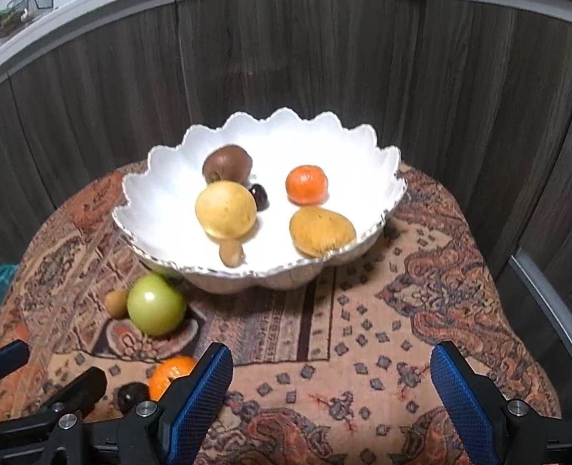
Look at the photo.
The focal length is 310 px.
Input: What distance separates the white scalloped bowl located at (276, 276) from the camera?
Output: around 19.1 cm
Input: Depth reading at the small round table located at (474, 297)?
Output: around 22.3 cm
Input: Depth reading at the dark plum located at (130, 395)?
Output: around 16.9 cm
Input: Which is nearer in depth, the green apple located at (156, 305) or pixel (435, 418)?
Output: pixel (435, 418)
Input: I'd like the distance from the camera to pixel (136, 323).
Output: around 21.2 cm
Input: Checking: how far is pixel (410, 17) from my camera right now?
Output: around 45.1 cm
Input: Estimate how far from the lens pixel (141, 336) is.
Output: around 22.8 cm
